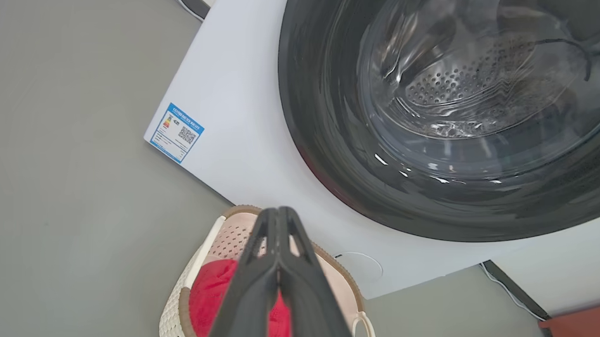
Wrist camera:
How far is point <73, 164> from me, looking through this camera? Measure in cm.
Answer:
about 51.3cm
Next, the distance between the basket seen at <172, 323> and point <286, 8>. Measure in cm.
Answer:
about 39.4cm
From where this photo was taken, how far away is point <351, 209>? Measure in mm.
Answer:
about 572mm
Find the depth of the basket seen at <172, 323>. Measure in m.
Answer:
about 0.341m
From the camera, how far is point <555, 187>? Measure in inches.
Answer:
about 17.2in
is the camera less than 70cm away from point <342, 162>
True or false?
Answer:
true
